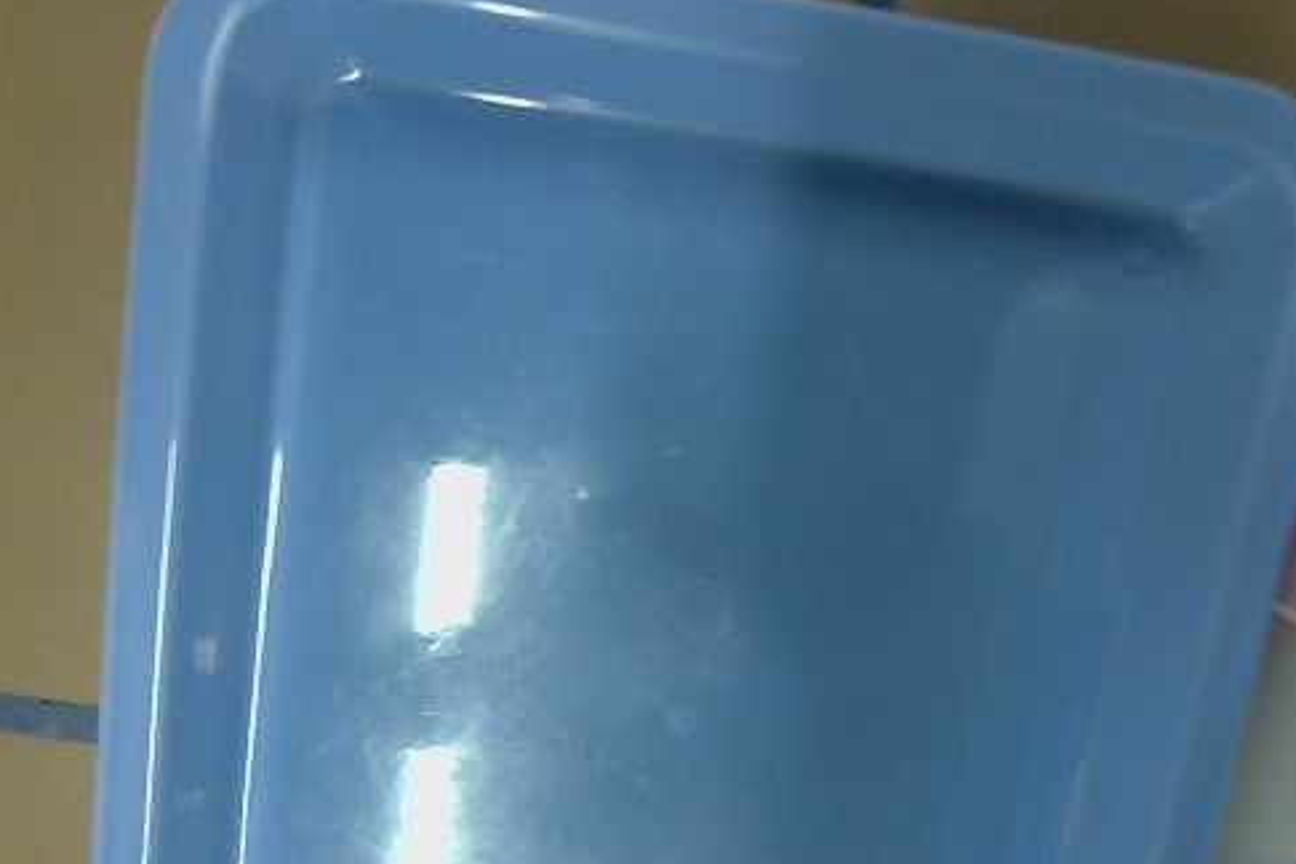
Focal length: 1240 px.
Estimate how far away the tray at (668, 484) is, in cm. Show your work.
Physical size ≈ 25.9 cm
Edge pixels: (110, 575), (1259, 650)
Size in the image = √((1259 - 110)² + (650 - 575)²) = 1151 px
Depth = focal length · physical size / size in the image = 1240 · 25.9 / 1151 = 27.9 cm
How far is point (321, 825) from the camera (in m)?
0.306
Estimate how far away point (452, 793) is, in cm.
30.6
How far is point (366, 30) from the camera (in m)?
0.254
